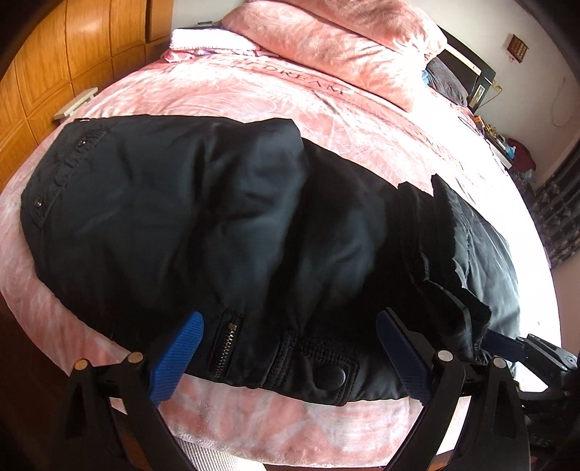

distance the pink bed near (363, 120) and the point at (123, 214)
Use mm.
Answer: About 412 millimeters.
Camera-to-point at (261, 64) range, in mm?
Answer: About 417 millimeters.
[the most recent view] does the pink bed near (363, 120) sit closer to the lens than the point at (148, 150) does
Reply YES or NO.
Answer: NO.
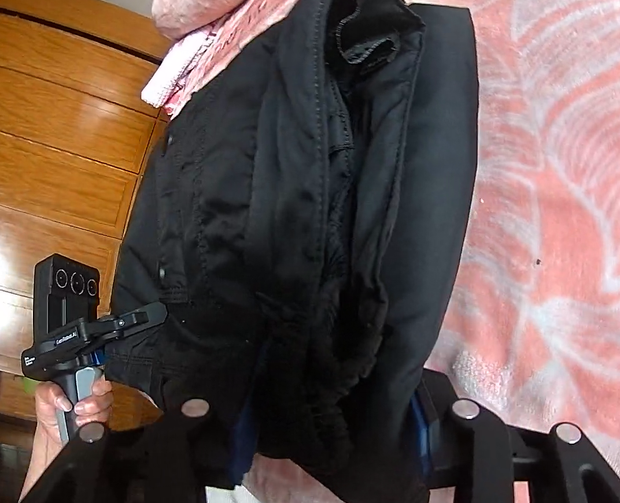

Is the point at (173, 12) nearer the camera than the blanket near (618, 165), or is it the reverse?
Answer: The blanket near (618, 165).
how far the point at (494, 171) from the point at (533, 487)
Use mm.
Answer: About 121 millimeters.
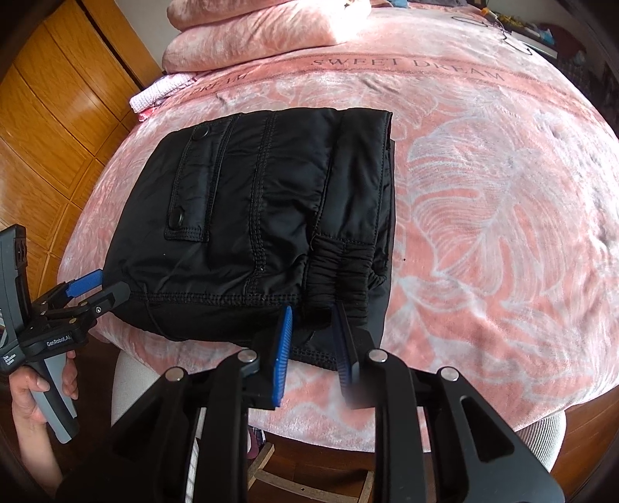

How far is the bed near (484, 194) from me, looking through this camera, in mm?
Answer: About 189 millimeters.
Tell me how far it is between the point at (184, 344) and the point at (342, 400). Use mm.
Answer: About 161 millimeters.
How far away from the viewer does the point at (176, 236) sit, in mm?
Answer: About 166 millimeters.
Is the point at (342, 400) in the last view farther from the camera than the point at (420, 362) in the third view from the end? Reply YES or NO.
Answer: YES.
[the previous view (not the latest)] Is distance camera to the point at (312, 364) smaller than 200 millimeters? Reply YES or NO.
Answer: YES.
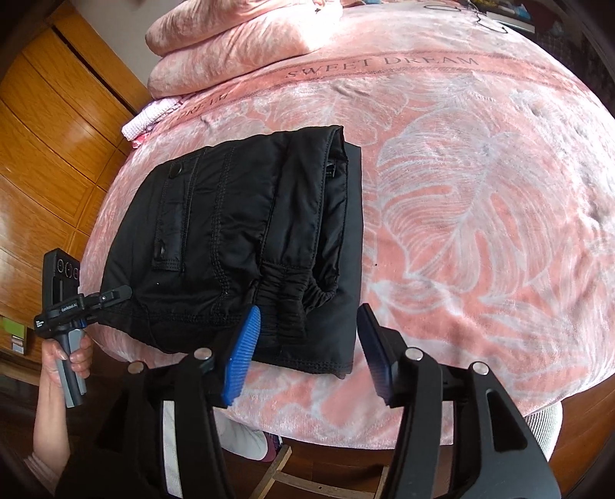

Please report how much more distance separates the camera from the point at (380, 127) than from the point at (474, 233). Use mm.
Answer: About 86 millimeters.
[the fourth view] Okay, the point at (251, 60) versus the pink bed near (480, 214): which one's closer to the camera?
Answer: The pink bed near (480, 214).
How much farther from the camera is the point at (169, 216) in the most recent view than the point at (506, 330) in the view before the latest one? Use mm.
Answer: 59 millimeters.
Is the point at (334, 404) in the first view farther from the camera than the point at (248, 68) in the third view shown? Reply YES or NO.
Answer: NO.
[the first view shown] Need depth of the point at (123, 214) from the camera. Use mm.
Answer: About 133 millimeters.
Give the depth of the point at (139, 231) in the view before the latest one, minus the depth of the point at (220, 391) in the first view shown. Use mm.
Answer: 57 millimeters.
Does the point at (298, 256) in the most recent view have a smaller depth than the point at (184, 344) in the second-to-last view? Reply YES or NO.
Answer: YES.
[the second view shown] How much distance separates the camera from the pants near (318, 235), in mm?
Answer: About 98 millimeters.
